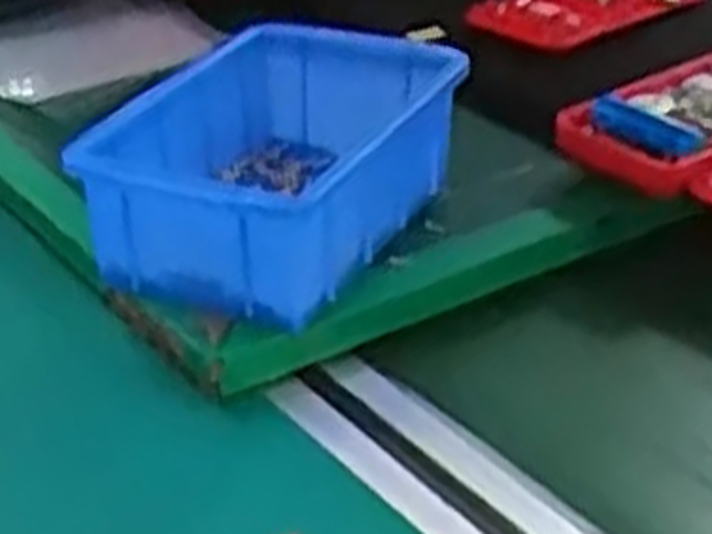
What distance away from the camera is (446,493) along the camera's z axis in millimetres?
448

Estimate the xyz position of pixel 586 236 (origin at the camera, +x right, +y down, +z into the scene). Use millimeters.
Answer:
(90, -12, 568)

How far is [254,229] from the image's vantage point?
1.555 ft

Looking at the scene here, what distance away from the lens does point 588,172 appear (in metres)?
0.622

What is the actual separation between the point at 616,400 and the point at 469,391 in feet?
0.168

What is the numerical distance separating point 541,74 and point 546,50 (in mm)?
24

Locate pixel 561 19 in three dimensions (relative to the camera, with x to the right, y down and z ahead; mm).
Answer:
(100, -120, 713)

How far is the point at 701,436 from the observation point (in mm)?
481

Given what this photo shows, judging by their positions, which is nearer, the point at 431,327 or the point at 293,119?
the point at 431,327

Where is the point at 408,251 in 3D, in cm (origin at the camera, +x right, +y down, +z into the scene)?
(2.0, -0.5, 53.6)

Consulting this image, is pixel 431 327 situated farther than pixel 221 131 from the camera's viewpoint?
No

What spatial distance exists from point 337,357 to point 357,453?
2.02 inches

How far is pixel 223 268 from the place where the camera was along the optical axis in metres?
0.488

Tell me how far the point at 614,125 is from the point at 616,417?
0.144 m

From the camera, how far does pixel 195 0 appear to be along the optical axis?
30.40 inches

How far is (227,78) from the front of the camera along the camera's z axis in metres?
0.580

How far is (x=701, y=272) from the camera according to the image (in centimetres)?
54.8

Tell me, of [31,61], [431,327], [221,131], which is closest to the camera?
[431,327]

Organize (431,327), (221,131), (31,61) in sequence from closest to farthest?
(431,327), (221,131), (31,61)

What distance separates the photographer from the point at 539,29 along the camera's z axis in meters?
0.704

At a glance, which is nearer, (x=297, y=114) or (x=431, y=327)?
(x=431, y=327)

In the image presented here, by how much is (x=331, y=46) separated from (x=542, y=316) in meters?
0.145

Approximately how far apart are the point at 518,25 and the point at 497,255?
0.629 feet
